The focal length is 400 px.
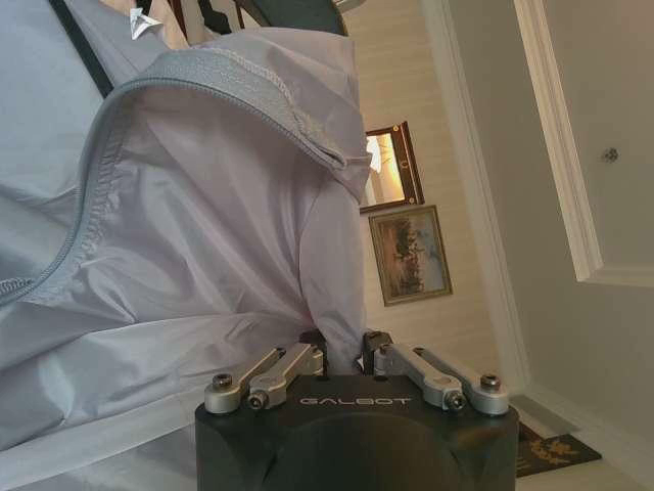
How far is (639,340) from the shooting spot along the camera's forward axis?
7.234 ft

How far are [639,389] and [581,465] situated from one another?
0.555 metres

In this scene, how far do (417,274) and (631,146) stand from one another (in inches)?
72.25

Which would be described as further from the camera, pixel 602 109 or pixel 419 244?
pixel 419 244

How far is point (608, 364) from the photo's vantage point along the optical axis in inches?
98.23

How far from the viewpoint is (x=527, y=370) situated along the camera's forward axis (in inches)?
140.27

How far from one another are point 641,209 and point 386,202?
6.065ft

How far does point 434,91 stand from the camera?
367.4cm

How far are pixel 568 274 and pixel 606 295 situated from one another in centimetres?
34.0

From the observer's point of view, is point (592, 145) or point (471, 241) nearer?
point (592, 145)

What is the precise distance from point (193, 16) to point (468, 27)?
7.401 feet

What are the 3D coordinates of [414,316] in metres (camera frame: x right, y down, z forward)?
(0.825, 0.610, 3.576)

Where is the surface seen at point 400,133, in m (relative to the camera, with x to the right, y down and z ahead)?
(0.700, -1.033, 3.588)

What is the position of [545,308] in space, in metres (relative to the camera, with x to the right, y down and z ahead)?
(1.743, 0.469, 3.101)

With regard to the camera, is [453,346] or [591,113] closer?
[591,113]

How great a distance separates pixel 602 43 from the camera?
2182 millimetres

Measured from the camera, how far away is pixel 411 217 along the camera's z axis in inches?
141.53

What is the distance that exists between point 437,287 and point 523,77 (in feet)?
5.881

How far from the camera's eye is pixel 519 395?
341.7 centimetres

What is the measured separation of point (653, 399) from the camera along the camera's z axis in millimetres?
2201

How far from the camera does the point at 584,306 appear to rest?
2.616 m
